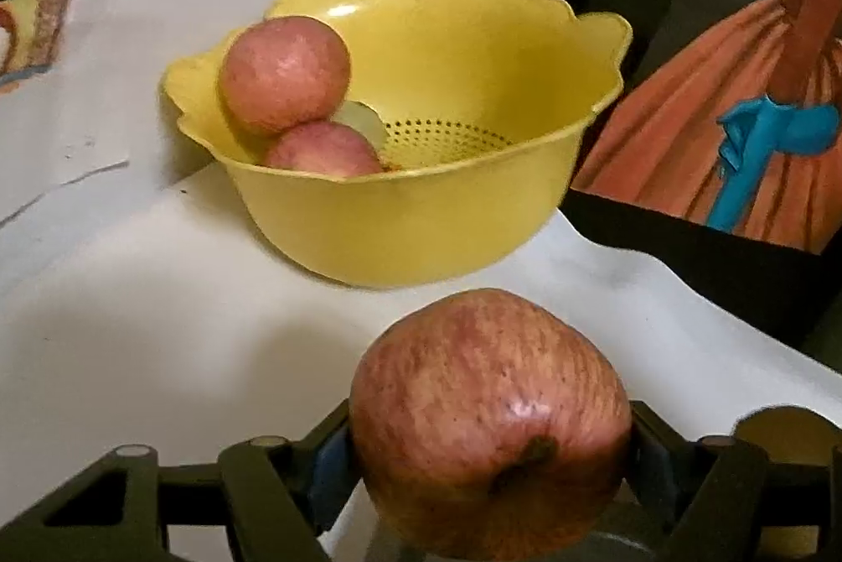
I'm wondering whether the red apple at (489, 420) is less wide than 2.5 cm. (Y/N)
N.
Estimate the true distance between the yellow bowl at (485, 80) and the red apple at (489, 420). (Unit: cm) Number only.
27.8
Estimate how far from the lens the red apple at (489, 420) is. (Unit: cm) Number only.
11.5
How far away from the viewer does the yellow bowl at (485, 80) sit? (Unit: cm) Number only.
35.7
